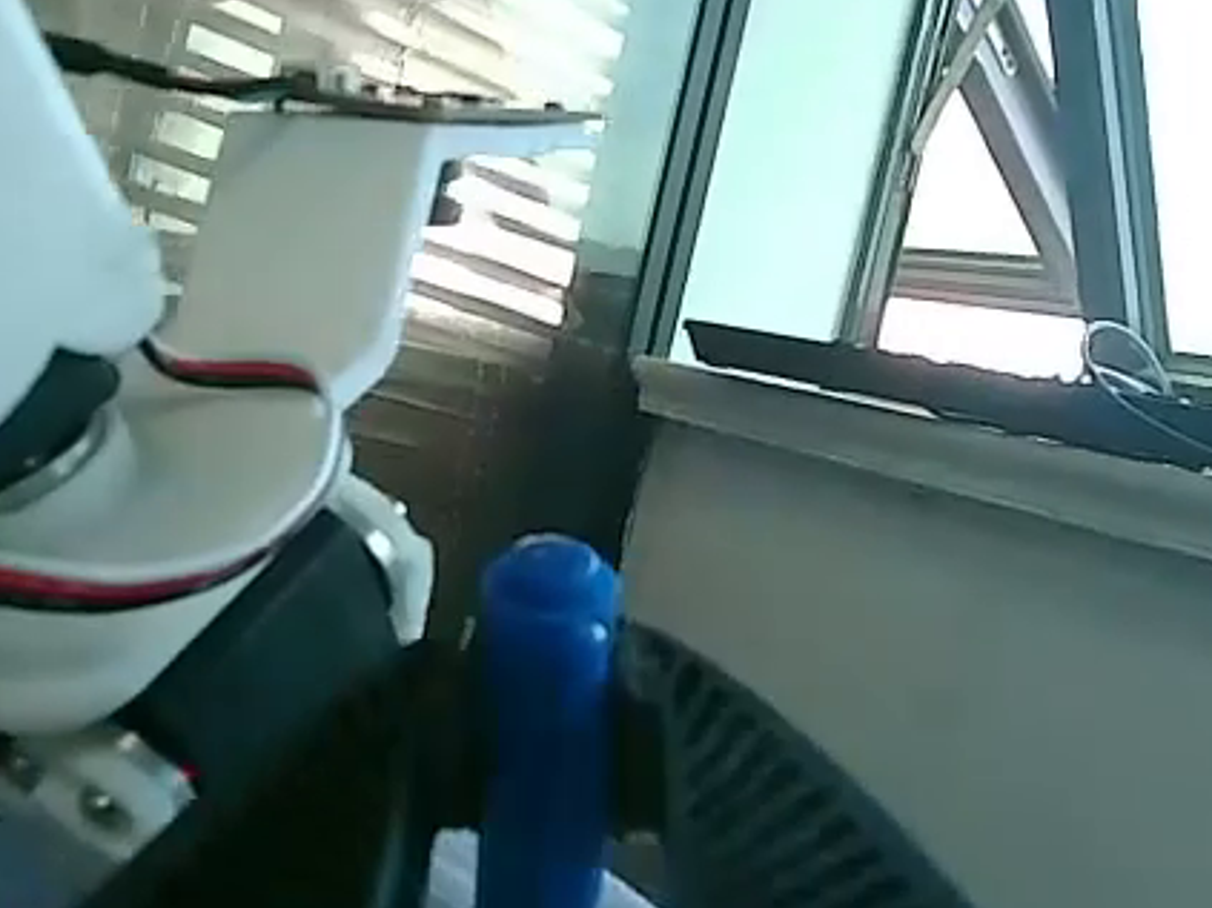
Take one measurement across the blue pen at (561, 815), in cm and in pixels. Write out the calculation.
True size ~ 1.2 cm
Edge pixels: (482, 814), (608, 816)
Apparent size = sqrt((608 - 482)**2 + (816 - 814)**2) = 126 px
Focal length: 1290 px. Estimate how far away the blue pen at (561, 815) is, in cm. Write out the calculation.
Distance = focal length * true size / apparent size = 1290 * 1.2 / 126 = 12.3 cm
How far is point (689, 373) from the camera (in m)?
0.79
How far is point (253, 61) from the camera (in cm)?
67.0
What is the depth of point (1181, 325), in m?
0.89
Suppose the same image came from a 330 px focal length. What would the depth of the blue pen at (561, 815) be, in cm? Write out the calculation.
Distance = focal length * true size / apparent size = 330 * 1.2 / 126 = 3.1 cm
